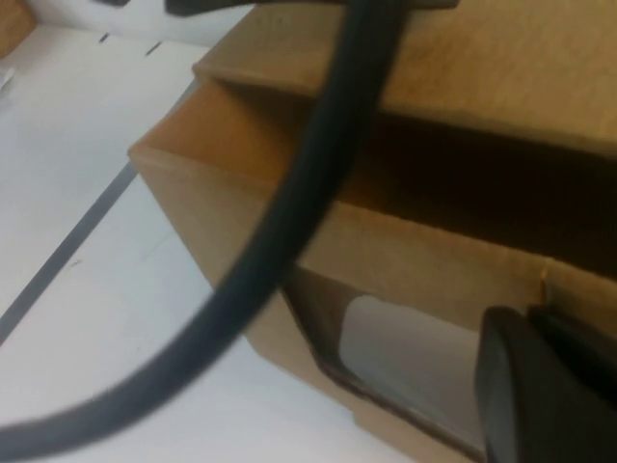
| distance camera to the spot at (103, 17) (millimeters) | 1056 |
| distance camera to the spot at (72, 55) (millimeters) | 1093 |
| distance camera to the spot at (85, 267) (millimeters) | 648 |
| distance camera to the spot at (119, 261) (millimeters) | 636 |
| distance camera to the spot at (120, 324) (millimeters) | 569 |
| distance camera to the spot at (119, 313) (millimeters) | 580 |
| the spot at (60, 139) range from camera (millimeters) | 876 |
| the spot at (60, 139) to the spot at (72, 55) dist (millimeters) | 297 |
